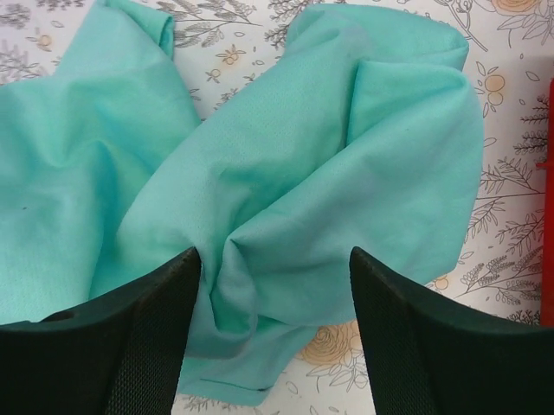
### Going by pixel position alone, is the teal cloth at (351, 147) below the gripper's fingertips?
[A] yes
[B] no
[B] no

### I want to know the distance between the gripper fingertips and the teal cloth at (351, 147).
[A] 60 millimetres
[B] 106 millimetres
[A] 60 millimetres

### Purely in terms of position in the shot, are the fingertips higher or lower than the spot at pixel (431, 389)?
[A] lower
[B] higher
[B] higher

